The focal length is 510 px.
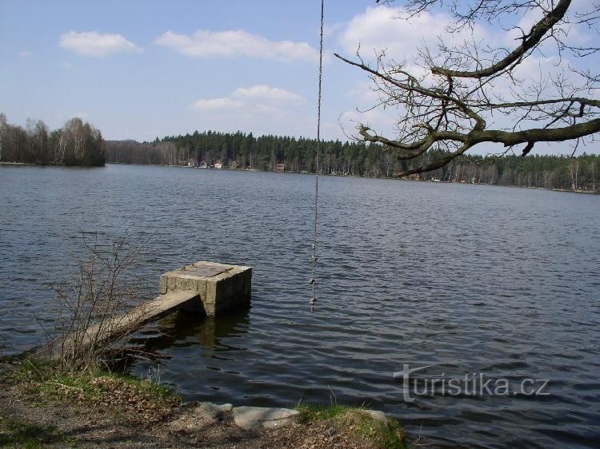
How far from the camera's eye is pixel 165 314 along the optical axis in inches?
415

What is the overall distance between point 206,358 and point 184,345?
2.64 ft

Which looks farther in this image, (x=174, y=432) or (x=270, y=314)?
(x=270, y=314)

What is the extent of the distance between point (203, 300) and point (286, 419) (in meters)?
6.31

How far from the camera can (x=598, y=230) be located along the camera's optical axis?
1604 inches

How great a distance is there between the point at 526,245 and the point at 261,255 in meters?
16.3

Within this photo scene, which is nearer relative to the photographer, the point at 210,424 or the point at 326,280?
the point at 210,424

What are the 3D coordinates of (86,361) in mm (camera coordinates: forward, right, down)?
(6887, -2884, 1849)

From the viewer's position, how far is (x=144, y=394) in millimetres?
6238

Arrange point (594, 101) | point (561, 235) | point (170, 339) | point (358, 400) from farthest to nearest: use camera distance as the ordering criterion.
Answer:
point (561, 235), point (170, 339), point (358, 400), point (594, 101)

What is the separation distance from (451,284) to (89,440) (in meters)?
14.1

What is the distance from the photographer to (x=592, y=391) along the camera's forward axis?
926 centimetres

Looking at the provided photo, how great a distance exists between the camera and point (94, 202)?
36.5 metres

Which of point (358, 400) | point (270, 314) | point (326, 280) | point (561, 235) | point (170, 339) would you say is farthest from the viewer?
point (561, 235)

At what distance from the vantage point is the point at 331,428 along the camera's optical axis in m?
5.62

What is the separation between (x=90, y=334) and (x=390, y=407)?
191 inches

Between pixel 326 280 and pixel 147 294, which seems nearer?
pixel 147 294

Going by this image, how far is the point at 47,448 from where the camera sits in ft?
15.4

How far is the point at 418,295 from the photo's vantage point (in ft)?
50.3

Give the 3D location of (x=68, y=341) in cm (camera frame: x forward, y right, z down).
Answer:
(816, -370, 187)

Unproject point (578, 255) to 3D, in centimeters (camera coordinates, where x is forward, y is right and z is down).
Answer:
(2600, 1415, 157)

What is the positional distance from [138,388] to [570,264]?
22.0m

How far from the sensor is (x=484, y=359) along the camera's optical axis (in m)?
10.4
